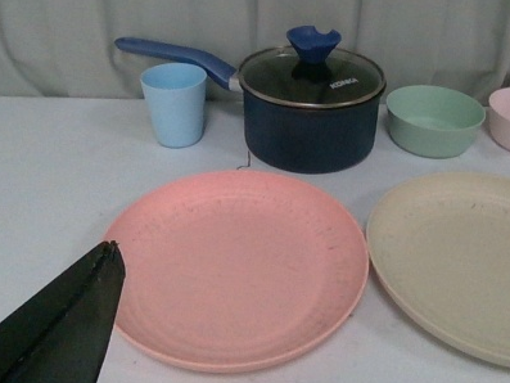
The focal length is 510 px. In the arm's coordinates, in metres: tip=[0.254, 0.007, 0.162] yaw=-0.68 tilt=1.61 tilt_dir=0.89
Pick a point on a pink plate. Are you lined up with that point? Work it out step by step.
Pink plate: pixel (237, 266)
Where the gripper would land if lowered vertically: below the image
Gap right in the image: about -0.032 m
Gap up in the image: about 0.264 m
Image right, in the arm's axes = (cos(yaw), sin(yaw)) = (cos(-0.68), sin(-0.68)) = (0.778, -0.629)
Image up, in the arm's axes = (-sin(yaw), cos(yaw)) = (0.629, 0.778)
Move = gap right * image right + gap up * image up = -0.032 * (0.778, -0.629) + 0.264 * (0.629, 0.778) = (0.141, 0.226) m
Goal = tip + move = (0.254, 0.007) + (0.141, 0.226) = (0.395, 0.233) m
Distance to move = sqrt(0.141^2 + 0.226^2) = 0.266 m
Lined up (within 0.02 m)? 0.266 >= 0.02, so no
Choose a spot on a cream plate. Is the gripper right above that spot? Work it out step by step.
Cream plate: pixel (500, 266)
Where the gripper would land if lowered vertically: below the image
Gap right in the image: about 0.198 m
Gap up in the image: about 0.264 m
Image right, in the arm's axes = (cos(yaw), sin(yaw)) = (cos(-0.68), sin(-0.68)) = (0.778, -0.629)
Image up, in the arm's axes = (-sin(yaw), cos(yaw)) = (0.629, 0.778)
Move = gap right * image right + gap up * image up = 0.198 * (0.778, -0.629) + 0.264 * (0.629, 0.778) = (0.320, 0.081) m
Goal = tip + move = (0.254, 0.007) + (0.320, 0.081) = (0.574, 0.088) m
Distance to move = sqrt(0.320^2 + 0.081^2) = 0.330 m
Lined up (within 0.02 m)? 0.330 >= 0.02, so no
